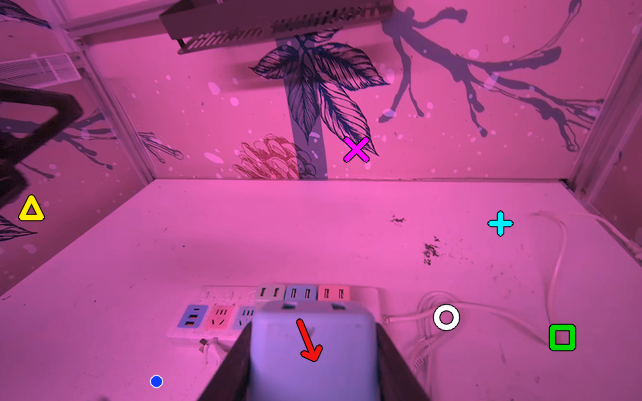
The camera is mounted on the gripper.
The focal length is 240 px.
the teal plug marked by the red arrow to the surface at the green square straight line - 397 millimetres.
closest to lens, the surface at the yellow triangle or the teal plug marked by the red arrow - The teal plug marked by the red arrow.
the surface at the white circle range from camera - 345 millimetres.
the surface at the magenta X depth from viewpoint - 646 millimetres.
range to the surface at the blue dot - 323 millimetres.
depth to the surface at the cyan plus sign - 467 millimetres.
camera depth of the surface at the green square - 310 millimetres.
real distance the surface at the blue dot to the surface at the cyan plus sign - 603 millimetres.
